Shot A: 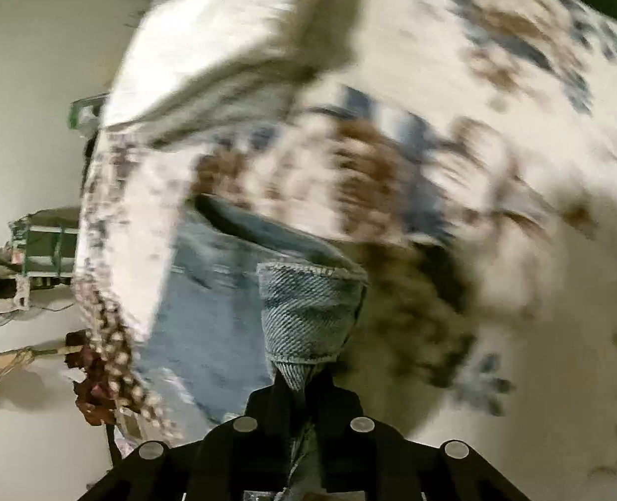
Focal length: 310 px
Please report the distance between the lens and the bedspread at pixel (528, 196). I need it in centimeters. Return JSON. {"value_cm": 18.2}
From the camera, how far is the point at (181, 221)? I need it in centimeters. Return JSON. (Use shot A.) {"value_cm": 39.7}
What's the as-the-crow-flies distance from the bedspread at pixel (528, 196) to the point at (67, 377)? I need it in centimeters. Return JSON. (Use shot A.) {"value_cm": 240.3}
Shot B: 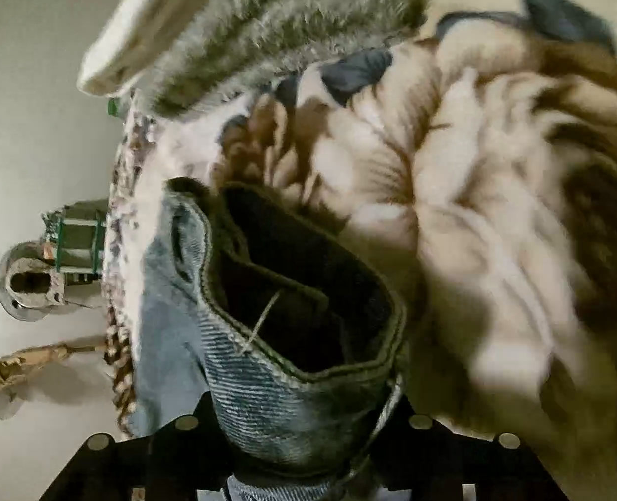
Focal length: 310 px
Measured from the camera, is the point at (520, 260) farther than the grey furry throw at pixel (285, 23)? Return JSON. {"value": false}
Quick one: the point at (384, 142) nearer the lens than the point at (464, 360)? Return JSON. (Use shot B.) {"value": false}
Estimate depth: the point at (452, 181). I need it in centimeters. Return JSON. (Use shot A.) {"value_cm": 21.8}
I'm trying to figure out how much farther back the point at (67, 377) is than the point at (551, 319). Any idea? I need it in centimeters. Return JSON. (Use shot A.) {"value_cm": 132.4}
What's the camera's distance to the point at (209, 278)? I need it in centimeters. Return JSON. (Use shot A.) {"value_cm": 34.1}
